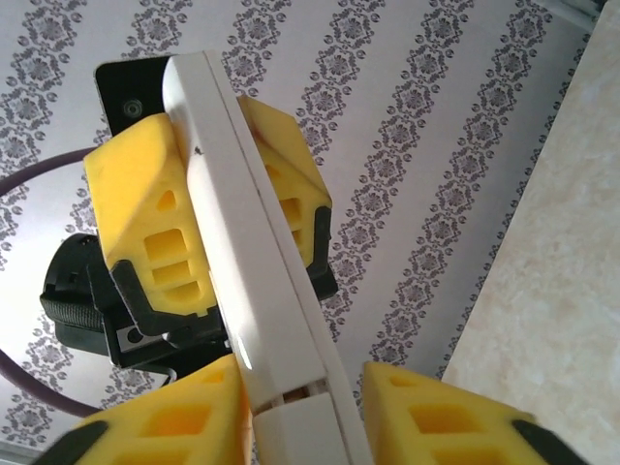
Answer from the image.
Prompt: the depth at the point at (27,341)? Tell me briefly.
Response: 60.0 centimeters, roughly.

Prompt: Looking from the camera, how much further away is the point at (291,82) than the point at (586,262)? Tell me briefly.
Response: Around 16.0 centimeters, I think.

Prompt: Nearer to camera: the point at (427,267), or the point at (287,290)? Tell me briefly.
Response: Closer: the point at (287,290)

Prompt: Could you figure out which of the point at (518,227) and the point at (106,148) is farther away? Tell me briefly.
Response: The point at (518,227) is further.

